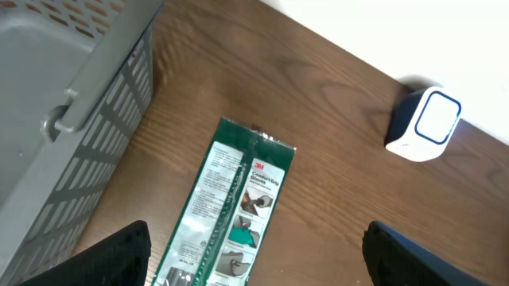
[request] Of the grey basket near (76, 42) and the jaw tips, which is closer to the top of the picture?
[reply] The grey basket near (76, 42).
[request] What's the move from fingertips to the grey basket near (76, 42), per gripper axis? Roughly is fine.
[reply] 10 in left, 2 in up and 13 in forward.
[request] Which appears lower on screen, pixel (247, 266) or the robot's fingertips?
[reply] Pixel (247, 266).
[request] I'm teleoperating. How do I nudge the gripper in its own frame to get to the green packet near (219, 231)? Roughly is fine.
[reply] 2 in left, 9 in down and 9 in forward.
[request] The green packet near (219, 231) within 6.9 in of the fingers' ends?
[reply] No.
